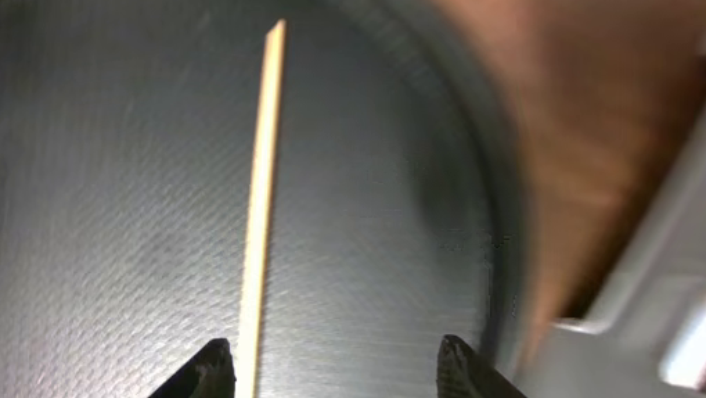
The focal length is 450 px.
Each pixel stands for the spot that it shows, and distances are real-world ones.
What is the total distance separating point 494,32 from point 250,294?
0.595 feet

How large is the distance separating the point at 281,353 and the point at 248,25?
0.168 meters

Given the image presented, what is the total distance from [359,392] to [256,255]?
0.084 metres

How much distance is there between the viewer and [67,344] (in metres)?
0.225

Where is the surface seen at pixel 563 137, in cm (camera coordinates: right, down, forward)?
(10.5, -3.0, 22.9)

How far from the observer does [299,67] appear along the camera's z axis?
0.754 feet

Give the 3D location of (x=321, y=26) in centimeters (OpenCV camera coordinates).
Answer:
(-1.6, -8.7, 23.0)

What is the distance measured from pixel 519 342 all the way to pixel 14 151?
27.3 centimetres

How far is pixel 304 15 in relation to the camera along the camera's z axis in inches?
9.09

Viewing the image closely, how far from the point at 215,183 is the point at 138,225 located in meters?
0.045

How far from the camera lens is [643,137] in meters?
0.228

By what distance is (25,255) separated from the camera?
0.227 metres

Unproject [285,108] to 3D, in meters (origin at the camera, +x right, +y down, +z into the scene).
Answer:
(-0.034, -0.046, 0.229)

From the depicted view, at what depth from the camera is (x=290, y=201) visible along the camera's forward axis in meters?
0.226

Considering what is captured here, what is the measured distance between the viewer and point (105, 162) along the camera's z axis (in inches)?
9.01

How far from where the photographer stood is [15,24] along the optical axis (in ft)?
0.760

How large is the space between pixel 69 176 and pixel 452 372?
0.228 metres

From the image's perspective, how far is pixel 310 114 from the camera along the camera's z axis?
0.750ft
